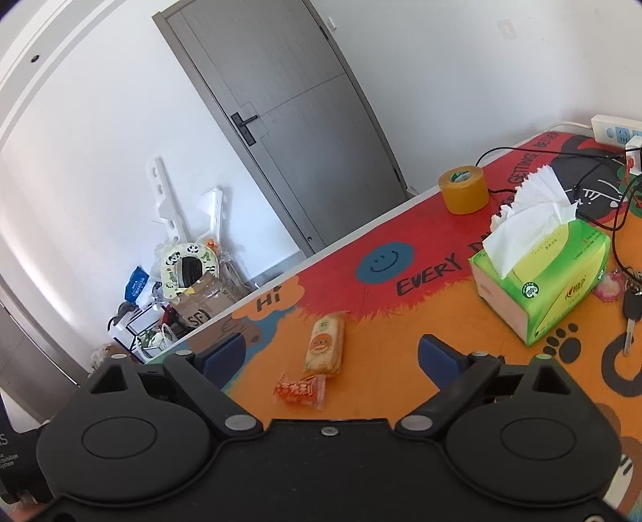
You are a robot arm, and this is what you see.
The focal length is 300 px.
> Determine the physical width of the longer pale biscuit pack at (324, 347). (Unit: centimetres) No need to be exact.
4 centimetres
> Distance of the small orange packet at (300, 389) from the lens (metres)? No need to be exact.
0.30 metres
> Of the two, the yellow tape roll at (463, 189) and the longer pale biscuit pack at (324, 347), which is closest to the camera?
the longer pale biscuit pack
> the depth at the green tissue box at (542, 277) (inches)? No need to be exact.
8 inches
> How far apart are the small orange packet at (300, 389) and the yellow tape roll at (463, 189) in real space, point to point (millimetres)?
355 millimetres
